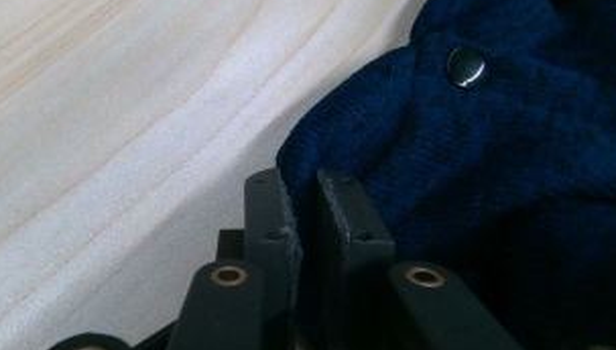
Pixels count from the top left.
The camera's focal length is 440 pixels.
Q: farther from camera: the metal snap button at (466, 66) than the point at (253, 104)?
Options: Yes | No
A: No
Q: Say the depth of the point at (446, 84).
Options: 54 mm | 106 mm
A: 106 mm
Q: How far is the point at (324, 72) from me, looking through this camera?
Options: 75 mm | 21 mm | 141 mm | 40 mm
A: 141 mm
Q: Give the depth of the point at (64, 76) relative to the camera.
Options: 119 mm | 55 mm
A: 119 mm
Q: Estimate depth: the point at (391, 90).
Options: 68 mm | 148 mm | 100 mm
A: 100 mm
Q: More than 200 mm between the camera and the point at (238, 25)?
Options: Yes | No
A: No
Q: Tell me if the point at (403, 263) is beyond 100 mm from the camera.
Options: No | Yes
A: No
